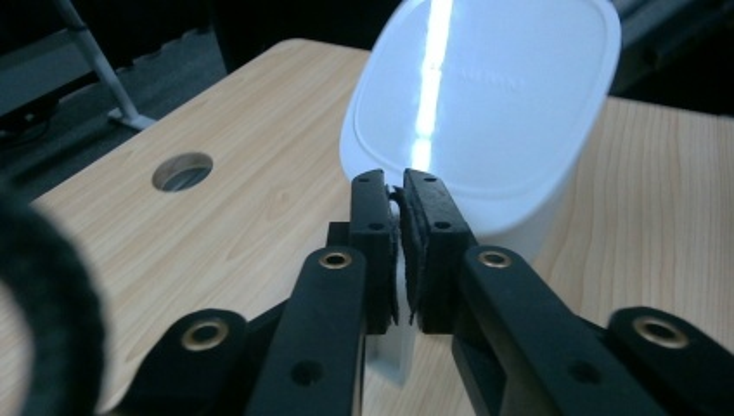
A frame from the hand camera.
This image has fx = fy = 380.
Looking at this photo, is the point at x=246, y=104 farther from the camera than the point at x=128, y=40? Write 1 for yes and 0 for no. 0
how far the point at x=392, y=392 from the point at x=305, y=132
Tell me briefly. Looks like 8.9 inches.
Quick one: depth of the point at x=305, y=132? Tell me briefly. 13.0 inches or so.
Assess if the point at x=141, y=293 is at a larger distance from the camera than the point at x=392, y=392. Write 1 for yes and 0 for no. 1
Distance of the point at x=305, y=377 from the lens? Tell me briefly. It's about 2.0 inches away.
